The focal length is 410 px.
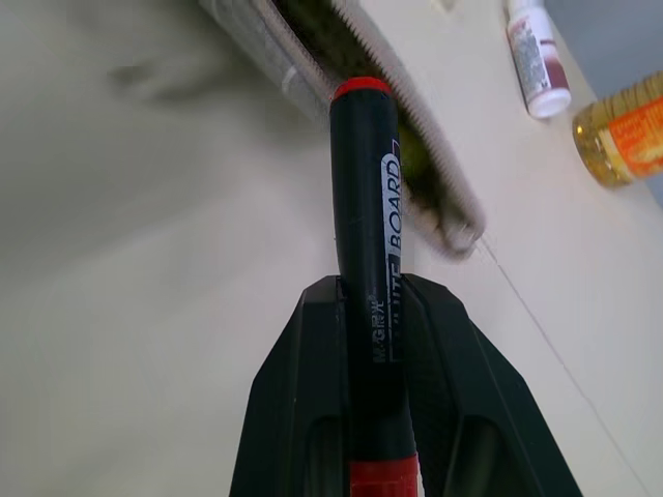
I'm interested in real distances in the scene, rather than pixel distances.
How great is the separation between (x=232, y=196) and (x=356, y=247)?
0.330 ft

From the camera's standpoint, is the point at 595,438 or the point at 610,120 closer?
the point at 595,438

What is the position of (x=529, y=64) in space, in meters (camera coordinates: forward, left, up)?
(0.404, -0.203, 0.183)

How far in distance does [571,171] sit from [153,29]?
42.4 cm

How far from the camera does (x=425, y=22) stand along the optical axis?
340 mm

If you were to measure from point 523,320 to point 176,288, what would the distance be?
0.821ft

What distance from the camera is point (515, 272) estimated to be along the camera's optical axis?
1.014 feet

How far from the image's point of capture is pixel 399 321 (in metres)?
0.09

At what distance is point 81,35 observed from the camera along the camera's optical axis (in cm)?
15.7

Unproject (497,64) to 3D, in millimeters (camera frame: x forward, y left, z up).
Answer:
(401, -169, 182)

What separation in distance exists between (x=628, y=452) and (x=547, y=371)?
0.12 meters

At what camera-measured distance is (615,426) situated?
334 mm

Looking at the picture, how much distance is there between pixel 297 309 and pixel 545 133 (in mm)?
435

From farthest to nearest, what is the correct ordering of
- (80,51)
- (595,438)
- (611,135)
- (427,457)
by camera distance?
(611,135) > (595,438) > (80,51) > (427,457)

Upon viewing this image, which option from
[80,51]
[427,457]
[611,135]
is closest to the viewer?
[427,457]

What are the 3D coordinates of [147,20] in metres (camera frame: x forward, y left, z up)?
(0.175, 0.078, 0.099)

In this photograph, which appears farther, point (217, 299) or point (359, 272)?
point (217, 299)

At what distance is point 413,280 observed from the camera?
0.09 m

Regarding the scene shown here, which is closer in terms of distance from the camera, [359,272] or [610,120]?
[359,272]

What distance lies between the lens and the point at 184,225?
6.36 inches

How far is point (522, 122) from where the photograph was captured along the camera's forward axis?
1.308 feet

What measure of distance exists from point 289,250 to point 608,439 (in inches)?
12.41

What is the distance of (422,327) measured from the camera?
2.91 inches
